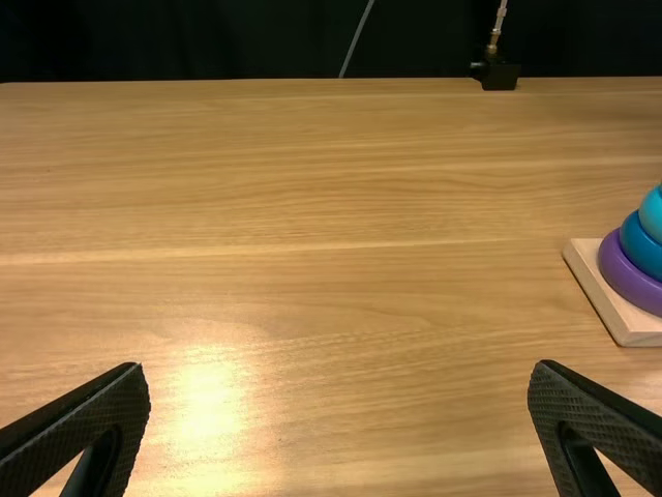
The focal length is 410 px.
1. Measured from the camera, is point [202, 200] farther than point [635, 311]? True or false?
true
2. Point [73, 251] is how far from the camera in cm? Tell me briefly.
About 30.5 cm from the camera.
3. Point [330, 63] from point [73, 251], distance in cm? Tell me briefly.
About 43.2 cm, straight-line.
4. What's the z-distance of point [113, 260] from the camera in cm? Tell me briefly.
Maybe 29.9 cm.
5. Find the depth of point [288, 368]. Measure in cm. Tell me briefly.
Maybe 23.6 cm.
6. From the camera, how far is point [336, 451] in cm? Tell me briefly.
20.1 cm from the camera.
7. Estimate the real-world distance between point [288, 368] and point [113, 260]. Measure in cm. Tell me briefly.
Around 16.3 cm, point to point.
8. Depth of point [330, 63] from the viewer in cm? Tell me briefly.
Maybe 58.4 cm.
